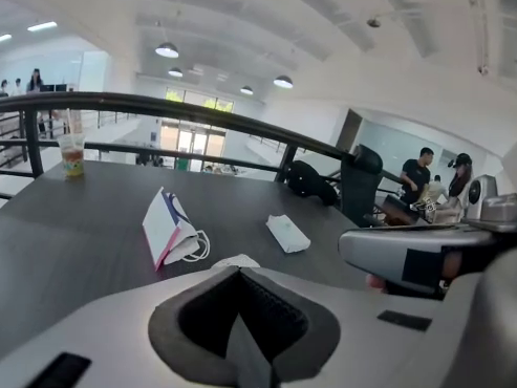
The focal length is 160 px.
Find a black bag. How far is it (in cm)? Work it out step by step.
Position in the image: (314, 181)
Opposite edges: (300, 195), (320, 175)
Size in the image = √((320 − 300)² + (195 − 175)²) = 28 px
Physical size ≈ 12.3 cm
Depth = focal length × physical size ÷ size in the image = 160 × 12.3 ÷ 28 = 70.3 cm
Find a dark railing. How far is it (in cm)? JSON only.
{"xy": [162, 108], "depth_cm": 57.2}
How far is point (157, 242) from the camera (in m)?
0.244
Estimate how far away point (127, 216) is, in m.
0.317
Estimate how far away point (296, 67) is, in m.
4.702
